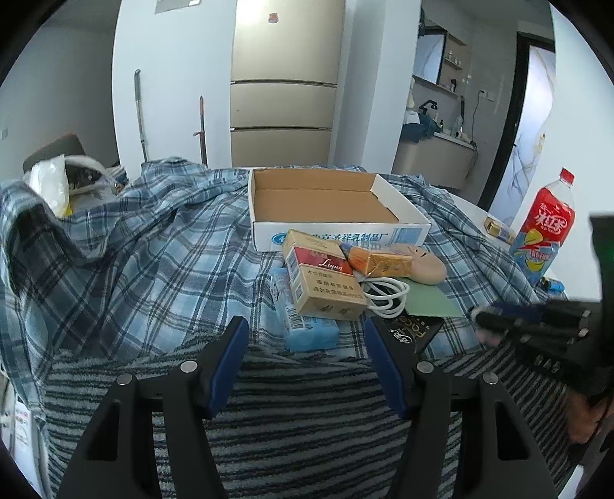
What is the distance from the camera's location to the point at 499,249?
0.274 meters

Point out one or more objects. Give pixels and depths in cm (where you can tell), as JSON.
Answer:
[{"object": "cigarette carton", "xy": [323, 280], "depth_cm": 18.2}, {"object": "red drink bottle", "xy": [544, 230]}, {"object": "plaid shirt", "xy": [134, 268], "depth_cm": 21.6}, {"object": "white cable", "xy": [383, 295]}, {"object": "blue tissue pack", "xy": [303, 318], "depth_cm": 17.7}, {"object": "black booklet", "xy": [406, 329], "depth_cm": 18.0}]

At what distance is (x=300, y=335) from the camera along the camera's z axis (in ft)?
0.559

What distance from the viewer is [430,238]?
345 mm

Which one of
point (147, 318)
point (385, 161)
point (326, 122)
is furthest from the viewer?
point (385, 161)

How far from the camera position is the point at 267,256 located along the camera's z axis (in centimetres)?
26.1

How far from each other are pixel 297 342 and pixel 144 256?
211 mm

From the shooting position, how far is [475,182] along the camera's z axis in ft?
5.383

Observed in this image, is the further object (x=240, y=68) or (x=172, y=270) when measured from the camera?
(x=240, y=68)

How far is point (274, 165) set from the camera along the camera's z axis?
116.9cm

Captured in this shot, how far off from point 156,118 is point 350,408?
182.4 centimetres

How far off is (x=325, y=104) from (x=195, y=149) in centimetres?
97.4

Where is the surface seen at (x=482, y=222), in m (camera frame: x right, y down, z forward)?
(0.420, -0.088, 0.445)

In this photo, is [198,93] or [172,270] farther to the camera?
[198,93]

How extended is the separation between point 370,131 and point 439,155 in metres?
0.585

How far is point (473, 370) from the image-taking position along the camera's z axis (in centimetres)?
14.3

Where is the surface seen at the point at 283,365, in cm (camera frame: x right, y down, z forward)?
(-1.5, 6.9, 14.1)

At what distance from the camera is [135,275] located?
0.213 meters
